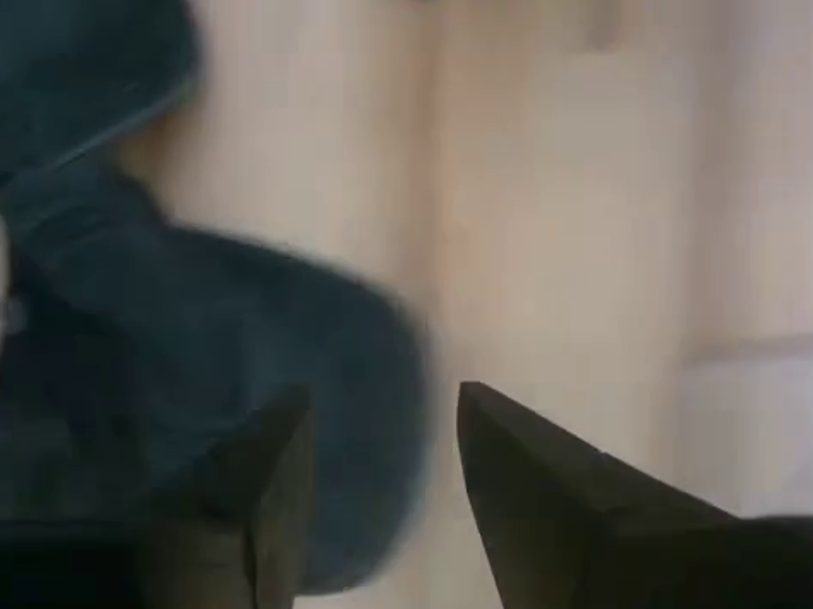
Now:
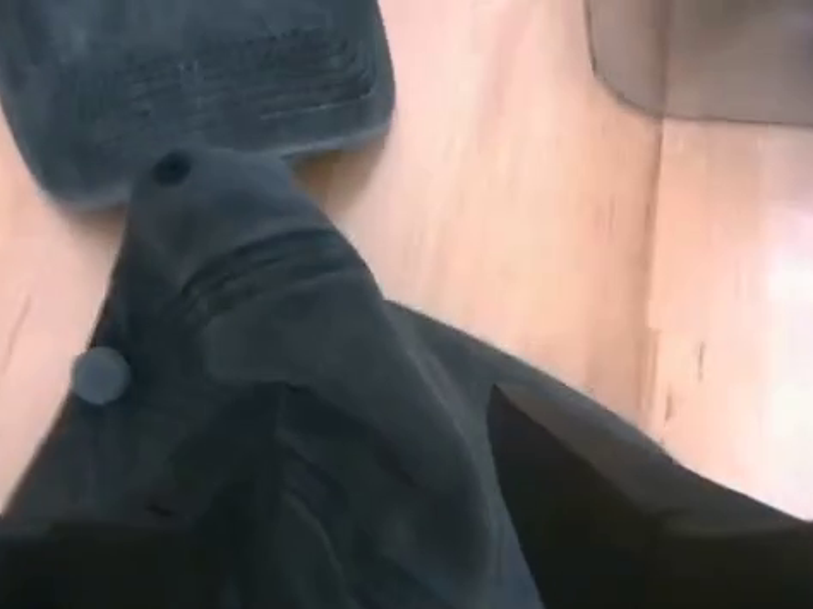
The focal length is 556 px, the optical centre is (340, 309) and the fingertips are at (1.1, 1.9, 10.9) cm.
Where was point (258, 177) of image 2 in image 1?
[78, 185]
